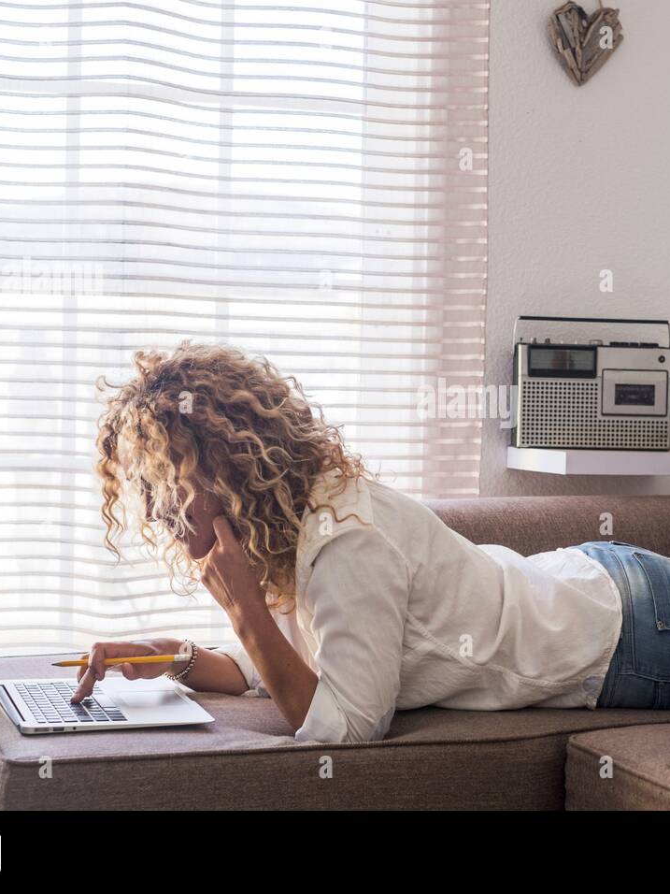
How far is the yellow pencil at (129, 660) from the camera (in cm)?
162.6
